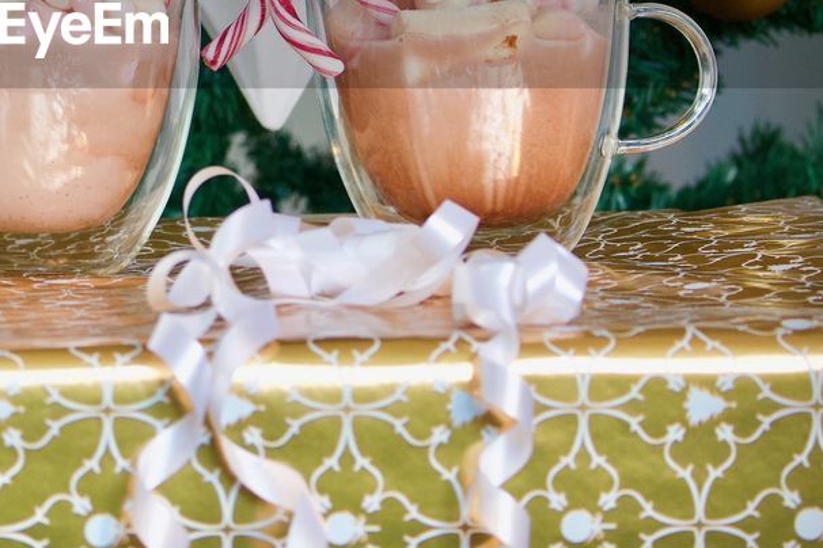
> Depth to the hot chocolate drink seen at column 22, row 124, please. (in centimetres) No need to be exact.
around 68 cm
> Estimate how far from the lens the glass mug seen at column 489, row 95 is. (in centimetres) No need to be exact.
around 69 cm
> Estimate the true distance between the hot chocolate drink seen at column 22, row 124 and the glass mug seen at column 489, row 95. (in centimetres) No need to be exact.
around 14 cm
